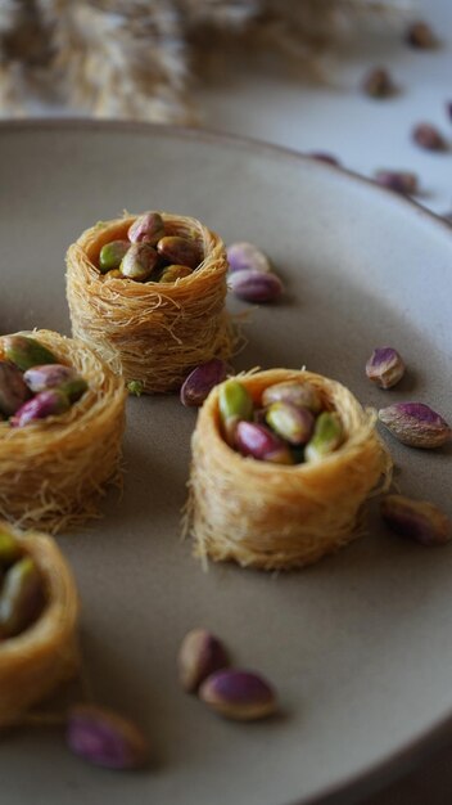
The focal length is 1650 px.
So which is further, pixel (208,156) or the round pastry cup at (283,493)? Pixel (208,156), I'd say.
Quick one: depth of the green pistachio kernel at (324,436)? Estimated at 0.366 m.
For this image, determine the depth of the pistachio nut at (105,738). 0.335 m or so.
I'd like to know the distance between the cluster of pistachio nuts at (279,422) and the pistachio nut at (105,738). My estimate is 0.080 m.
The cluster of pistachio nuts at (279,422) — depth? 0.367 m or so.
depth from camera for pixel (407,252) It's 0.456 m away.
Pixel (206,250) — depth? That's 0.417 m.
